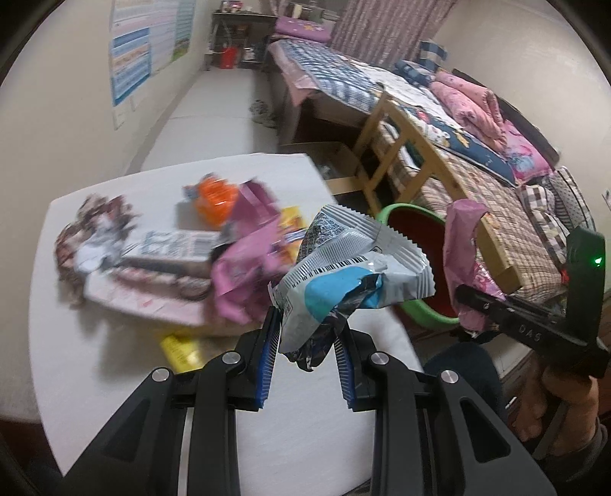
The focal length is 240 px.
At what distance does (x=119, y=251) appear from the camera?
0.192m

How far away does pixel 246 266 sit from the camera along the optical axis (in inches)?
6.77

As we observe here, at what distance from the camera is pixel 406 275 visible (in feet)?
0.288

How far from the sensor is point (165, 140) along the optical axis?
1008mm

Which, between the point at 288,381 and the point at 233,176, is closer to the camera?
the point at 288,381

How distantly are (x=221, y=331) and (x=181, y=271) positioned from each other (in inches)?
3.23

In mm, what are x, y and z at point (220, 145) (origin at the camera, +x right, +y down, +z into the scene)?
(-453, -594, 1085)

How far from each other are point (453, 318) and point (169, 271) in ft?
1.283

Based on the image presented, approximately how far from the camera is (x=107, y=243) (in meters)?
0.181

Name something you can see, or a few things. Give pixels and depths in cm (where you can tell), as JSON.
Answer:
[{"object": "blue-and-white wrapper", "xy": [344, 275], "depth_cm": 8.9}, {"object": "table", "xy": [115, 382]}]

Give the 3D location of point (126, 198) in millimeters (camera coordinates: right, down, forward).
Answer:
(-287, -94, 284)

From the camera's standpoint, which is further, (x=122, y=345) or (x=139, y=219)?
(x=139, y=219)

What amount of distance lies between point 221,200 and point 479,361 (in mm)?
401

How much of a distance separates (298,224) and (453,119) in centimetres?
161.8

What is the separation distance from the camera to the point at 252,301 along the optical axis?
0.176 meters

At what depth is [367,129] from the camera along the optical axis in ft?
2.648

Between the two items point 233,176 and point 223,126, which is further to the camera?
point 223,126

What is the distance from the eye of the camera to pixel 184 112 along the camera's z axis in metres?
1.187
